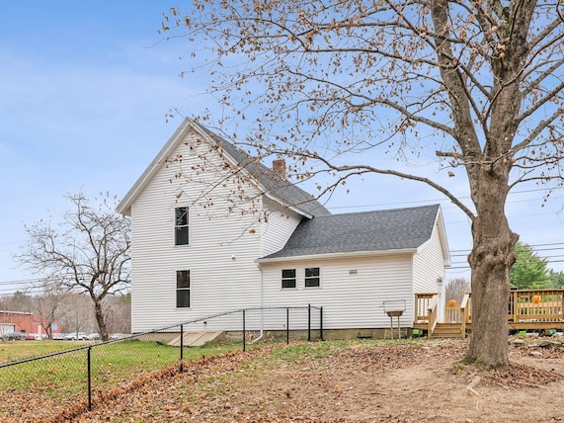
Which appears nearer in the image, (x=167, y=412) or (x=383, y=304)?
(x=167, y=412)

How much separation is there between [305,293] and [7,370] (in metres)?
9.78

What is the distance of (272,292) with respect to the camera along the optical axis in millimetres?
21257

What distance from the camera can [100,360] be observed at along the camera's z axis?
15882mm

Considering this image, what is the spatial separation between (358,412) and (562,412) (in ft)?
8.91

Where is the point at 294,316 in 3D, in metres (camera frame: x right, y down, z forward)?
(0.45, 3.72, 21.06)

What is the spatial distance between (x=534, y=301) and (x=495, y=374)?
9245 millimetres

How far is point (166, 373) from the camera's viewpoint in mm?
11595

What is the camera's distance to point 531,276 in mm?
47410

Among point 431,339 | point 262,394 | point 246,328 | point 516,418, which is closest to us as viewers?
point 516,418

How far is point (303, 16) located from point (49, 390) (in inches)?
350

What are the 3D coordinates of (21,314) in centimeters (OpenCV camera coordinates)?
(-2886, 1143, 6629)

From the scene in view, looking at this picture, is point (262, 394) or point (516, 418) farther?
point (262, 394)

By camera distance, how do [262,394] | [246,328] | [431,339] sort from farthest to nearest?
[246,328] → [431,339] → [262,394]

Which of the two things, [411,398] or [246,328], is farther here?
[246,328]

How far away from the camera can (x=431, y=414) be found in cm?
796

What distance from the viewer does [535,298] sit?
1775 centimetres

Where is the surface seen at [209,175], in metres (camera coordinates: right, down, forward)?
(-2.69, -1.34, 22.24)

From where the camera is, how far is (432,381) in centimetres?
933

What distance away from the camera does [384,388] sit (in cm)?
928

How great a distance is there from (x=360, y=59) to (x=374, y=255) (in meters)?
9.79

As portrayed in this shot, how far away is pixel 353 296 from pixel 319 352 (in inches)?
269

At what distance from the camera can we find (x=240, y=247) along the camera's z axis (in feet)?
71.0
